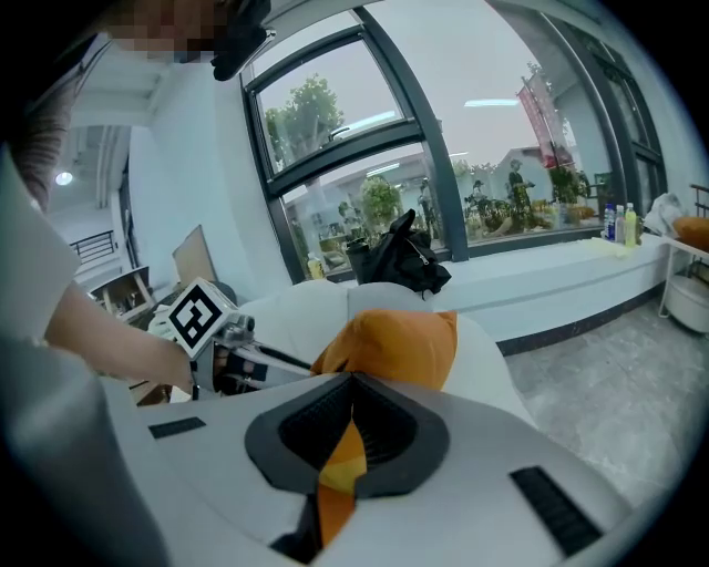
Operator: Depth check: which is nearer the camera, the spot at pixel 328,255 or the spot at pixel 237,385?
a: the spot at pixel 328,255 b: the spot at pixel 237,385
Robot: b
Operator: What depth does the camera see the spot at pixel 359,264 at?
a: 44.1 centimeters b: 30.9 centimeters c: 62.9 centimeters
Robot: c
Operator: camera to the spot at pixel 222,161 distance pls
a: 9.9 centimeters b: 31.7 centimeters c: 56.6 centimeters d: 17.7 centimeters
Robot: c
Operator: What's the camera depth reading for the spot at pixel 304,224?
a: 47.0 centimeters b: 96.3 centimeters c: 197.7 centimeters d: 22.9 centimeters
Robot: b
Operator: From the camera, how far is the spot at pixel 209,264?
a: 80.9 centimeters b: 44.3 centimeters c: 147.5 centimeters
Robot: a
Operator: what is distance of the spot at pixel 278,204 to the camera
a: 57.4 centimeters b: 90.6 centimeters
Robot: b
